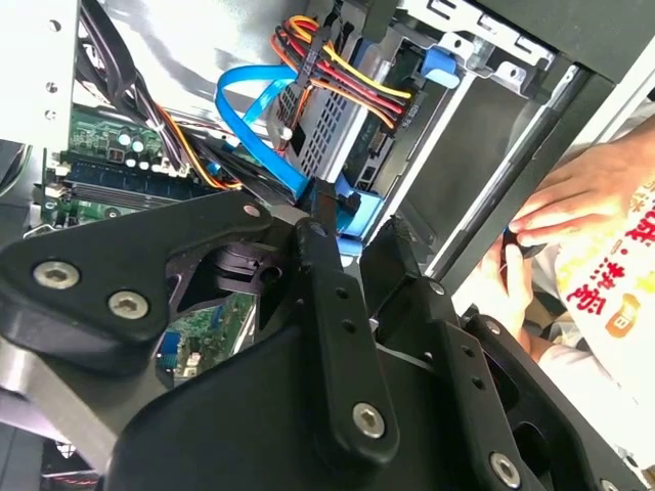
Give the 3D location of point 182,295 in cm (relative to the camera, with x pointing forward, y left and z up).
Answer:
(9.2, 3.2, -1.2)

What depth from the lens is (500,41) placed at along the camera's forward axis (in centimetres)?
16.6

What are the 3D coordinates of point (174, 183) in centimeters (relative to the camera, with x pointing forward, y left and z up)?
(31.4, 11.7, 4.6)

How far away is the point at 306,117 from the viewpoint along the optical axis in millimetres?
253

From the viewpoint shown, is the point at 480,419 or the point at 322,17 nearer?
the point at 480,419

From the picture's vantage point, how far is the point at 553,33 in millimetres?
165

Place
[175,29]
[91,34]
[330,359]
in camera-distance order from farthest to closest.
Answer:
[175,29], [91,34], [330,359]

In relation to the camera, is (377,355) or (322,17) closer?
(377,355)

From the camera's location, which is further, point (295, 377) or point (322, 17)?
point (322, 17)

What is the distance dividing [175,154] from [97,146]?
76 millimetres

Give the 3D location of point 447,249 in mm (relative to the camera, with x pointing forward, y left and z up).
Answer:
(240, -72, -3)

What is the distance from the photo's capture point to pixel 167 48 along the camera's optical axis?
0.28 m

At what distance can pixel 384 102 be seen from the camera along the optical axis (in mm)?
180

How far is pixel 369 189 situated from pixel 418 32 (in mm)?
77

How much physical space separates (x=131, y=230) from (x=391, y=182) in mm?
156

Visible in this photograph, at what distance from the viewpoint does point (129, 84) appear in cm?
18.9

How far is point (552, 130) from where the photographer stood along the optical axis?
19.7 cm

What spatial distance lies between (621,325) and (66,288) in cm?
77.3

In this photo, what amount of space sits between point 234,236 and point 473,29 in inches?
5.11

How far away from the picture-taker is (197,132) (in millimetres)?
270

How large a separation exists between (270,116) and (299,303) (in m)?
0.24

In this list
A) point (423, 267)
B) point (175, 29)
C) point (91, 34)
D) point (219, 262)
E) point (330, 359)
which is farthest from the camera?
point (175, 29)

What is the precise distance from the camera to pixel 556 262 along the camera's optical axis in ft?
2.39
